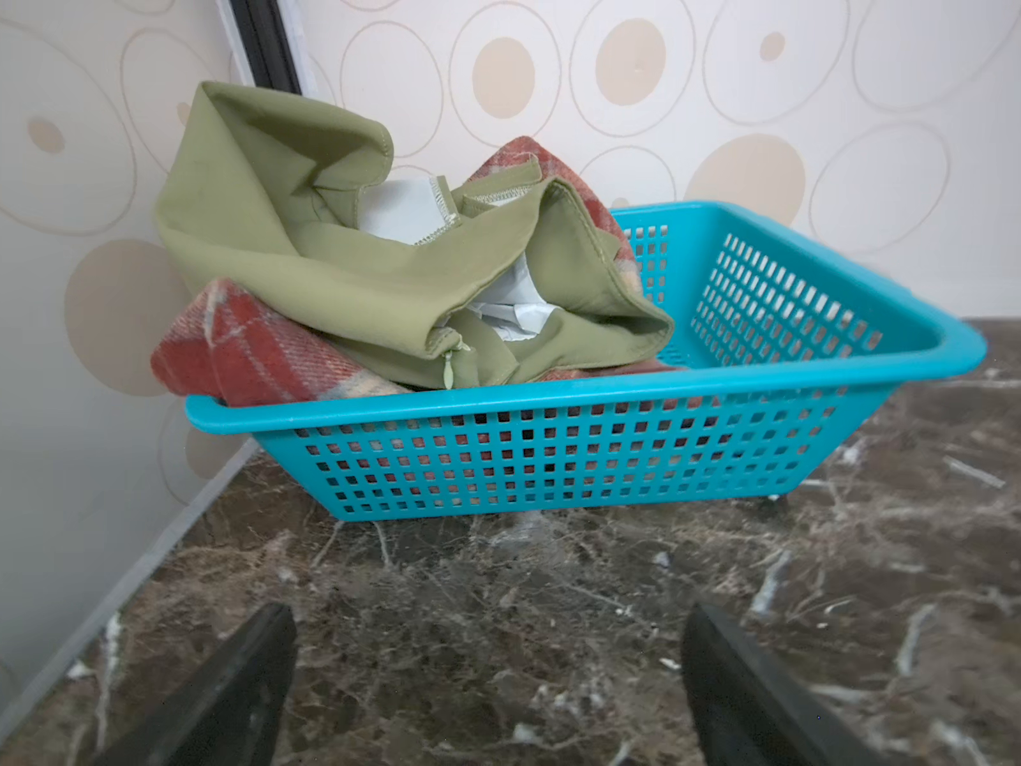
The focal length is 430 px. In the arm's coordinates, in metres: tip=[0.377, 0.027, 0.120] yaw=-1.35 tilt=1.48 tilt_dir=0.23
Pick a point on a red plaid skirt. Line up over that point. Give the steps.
Red plaid skirt: at (250, 358)
Spot straight below the gripper: below the picture
Gap right in the picture: about -0.094 m
Gap up in the picture: about 0.102 m
Picture right, in the arm's axes = (cos(yaw), sin(yaw)) = (cos(-1.35), sin(-1.35)) = (0.219, -0.976)
Picture up, in the arm's axes = (-sin(yaw), cos(yaw)) = (0.976, 0.219)
Move = gap right * picture right + gap up * picture up = -0.094 * (0.219, -0.976) + 0.102 * (0.976, 0.219) = (0.079, 0.114) m
Target = tip + move = (0.377, 0.027) + (0.079, 0.114) = (0.456, 0.141) m
Length of the move = sqrt(0.079^2 + 0.114^2) = 0.139 m
Lined up before moving (within 0.02 m)? 0.139 >= 0.02, so no
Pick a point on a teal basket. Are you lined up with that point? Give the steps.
Teal basket: at (575, 450)
Spot straight below the gripper: below the picture
Gap right in the picture: about 0.043 m
Gap up in the picture: about 0.112 m
Picture right, in the arm's axes = (cos(yaw), sin(yaw)) = (cos(-1.35), sin(-1.35)) = (0.219, -0.976)
Picture up, in the arm's axes = (-sin(yaw), cos(yaw)) = (0.976, 0.219)
Move = gap right * picture right + gap up * picture up = 0.043 * (0.219, -0.976) + 0.112 * (0.976, 0.219) = (0.119, -0.017) m
Target = tip + move = (0.377, 0.027) + (0.119, -0.017) = (0.496, 0.010) m
Length of the move = sqrt(0.119^2 + (-0.017)^2) = 0.120 m
Lined up (within 0.02 m)? 0.120 >= 0.02, so no
